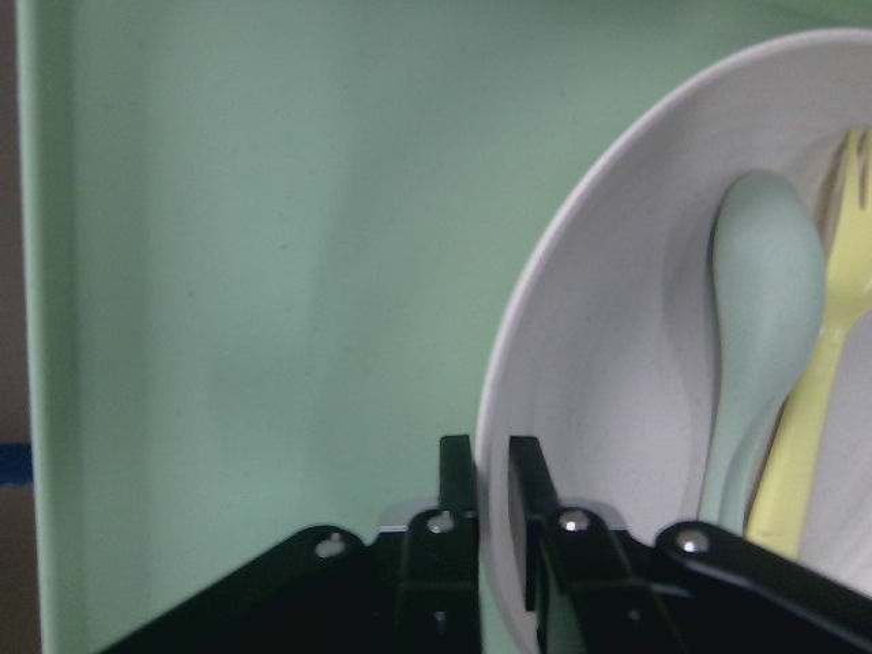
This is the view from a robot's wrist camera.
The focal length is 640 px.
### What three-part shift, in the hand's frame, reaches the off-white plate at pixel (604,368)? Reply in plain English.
Your fingertips get to the off-white plate if you move the hand 3.4 cm to the right, 2.0 cm up and 3.3 cm forward.

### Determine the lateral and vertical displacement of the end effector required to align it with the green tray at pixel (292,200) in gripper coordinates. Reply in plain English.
To center the green tray at pixel (292,200) on the tool axis, the gripper moves 4.9 cm to the left and 6.8 cm up.

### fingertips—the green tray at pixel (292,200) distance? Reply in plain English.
The gap between the jaw tips and the green tray is about 8.4 cm.

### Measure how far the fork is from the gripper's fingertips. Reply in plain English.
Measured from the fingertips, the fork is 10.9 cm away.

